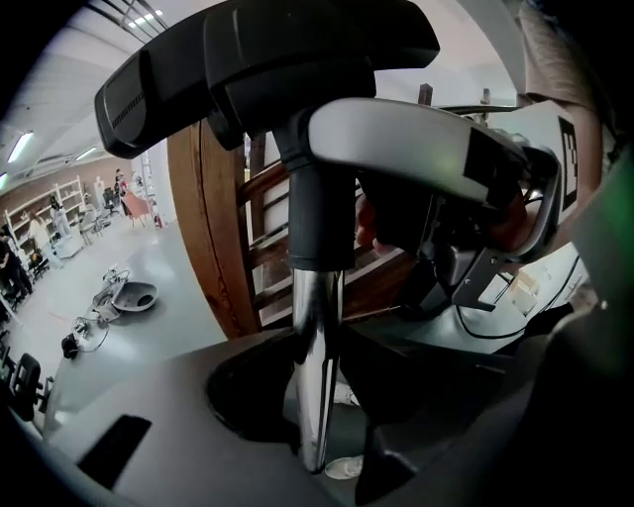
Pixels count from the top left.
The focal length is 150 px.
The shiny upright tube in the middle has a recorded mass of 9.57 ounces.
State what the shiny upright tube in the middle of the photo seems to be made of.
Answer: It seems to be made of polished metal, such as chrome-plated steel.
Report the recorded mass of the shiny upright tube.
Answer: The recorded mass of the shiny upright tube is 9.57 ounces.
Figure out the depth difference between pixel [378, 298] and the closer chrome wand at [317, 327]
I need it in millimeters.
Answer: about 930 millimeters
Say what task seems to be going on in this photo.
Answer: Someone seems to be handling or operating a device with a shiny upright tube, though the exact task isn't clear.
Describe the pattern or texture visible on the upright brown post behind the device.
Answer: The brown post shows streaky wood grain running along its length.
